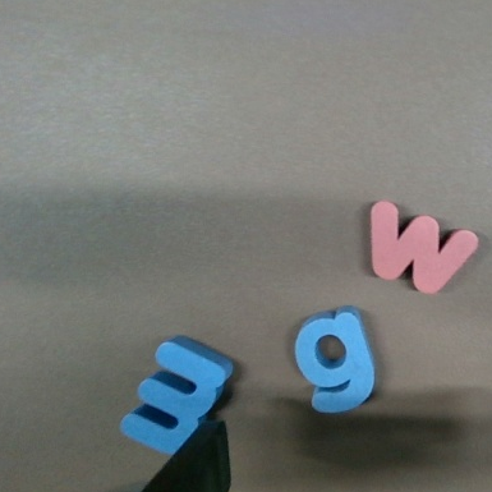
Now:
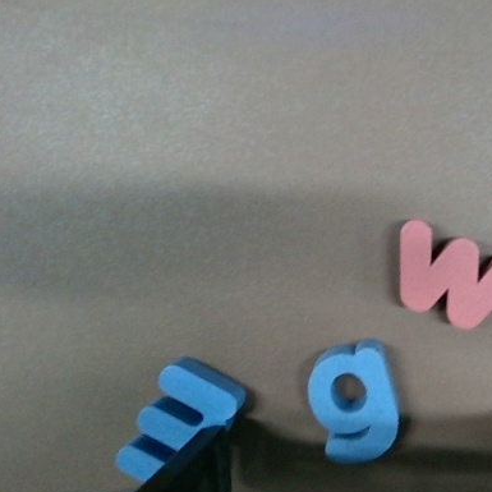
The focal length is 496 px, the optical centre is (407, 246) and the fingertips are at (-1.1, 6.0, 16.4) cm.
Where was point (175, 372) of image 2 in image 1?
[171, 348]
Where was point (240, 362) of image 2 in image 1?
[234, 330]
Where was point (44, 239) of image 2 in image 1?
[56, 226]
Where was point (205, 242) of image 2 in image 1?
[200, 225]
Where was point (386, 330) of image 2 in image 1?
[361, 297]
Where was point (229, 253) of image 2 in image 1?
[222, 234]
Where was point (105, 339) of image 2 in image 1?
[111, 314]
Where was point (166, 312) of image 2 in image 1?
[167, 288]
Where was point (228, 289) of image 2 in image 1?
[221, 266]
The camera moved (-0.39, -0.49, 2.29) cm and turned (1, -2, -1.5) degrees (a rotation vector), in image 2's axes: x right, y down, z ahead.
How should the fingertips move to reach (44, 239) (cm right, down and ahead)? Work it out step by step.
Same point in image 1: (56, 226)
Lens distortion: small
Without the rotation = (56, 226) rotated by (-1, 2, 1.5) degrees = (82, 226)
Disparity in x = 82 - 44 = 38 px
Pixels from centre = 82 - 407 = -325 px
Depth = (focal length * move right - pixels from centre * move ahead) / disparity = (496 * (-0.39) - (-325) * 2.29) / 38 = (-193.44 - (-744.25)) / 38 = 550.81 / 38 = 14.5 cm
Right of the camera ≈ -10.8 cm
Down from the camera ≈ -0.2 cm
From the fingertips = (right, down, depth) - fingertips = (-10.8, -0.2, 14.5) - (-1.1, 6.0, 16.4) = (-9.7, -6.2, -1.9) cm
Would the fingertips close on that exact spot? no
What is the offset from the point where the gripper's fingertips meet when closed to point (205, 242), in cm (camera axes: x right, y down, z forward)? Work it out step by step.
Same point in image 1: (200, 225)
Lens distortion: small
Without the rotation = (200, 225) rotated by (-1, 2, 1.5) degrees = (221, 229)
Disparity in x = 221 - 205 = 16 px
Pixels from centre = 221 - 407 = -186 px
Depth = (focal length * move right - pixels from centre * move ahead) / disparity = (496 * (-0.39) - (-186) * 2.29) / 16 = (-193.44 - (-425.94)) / 16 = 232.5 / 16 = 14.5 cm
Right of the camera = (x - centre x) * depth / focal length = (205 - 407) * 14.5 / 496 = -5.9 cm
Down from the camera = (y - centre y) * depth / focal length = (242 - 246) * 14.5 / 496 = -0.1 cm
From the fingertips = (right, down, depth) - fingertips = (-5.9, -0.1, 14.5) - (-1.1, 6.0, 16.4) = (-4.8, -6.1, -1.9) cm
Would the fingertips close on that exact spot? no
